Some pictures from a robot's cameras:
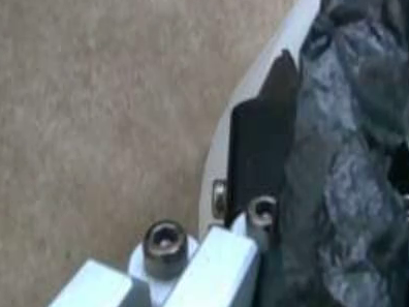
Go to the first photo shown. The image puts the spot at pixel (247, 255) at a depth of 0.093 m.
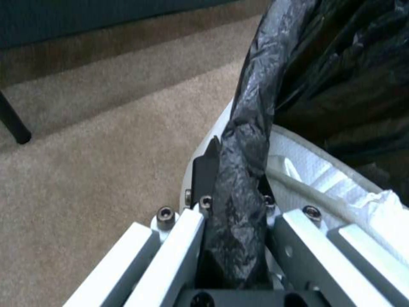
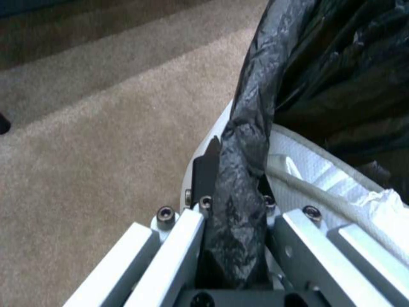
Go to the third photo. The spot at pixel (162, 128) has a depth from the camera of 0.499 m.
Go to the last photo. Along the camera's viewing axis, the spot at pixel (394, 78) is 0.165 m out.
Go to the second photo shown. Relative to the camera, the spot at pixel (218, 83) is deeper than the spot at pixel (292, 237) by 0.547 m.
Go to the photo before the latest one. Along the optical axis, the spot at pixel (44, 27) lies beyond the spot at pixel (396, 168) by 0.118 m.
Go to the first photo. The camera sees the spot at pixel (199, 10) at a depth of 0.497 m.
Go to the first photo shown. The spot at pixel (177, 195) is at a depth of 0.443 m.
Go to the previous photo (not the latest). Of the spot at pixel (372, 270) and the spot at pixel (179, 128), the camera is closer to the spot at pixel (372, 270).
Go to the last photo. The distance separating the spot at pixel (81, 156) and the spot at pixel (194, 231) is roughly 0.428 m.
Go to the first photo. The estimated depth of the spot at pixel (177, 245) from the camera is 0.105 m.
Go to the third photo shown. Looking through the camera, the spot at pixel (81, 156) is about 0.432 m away.
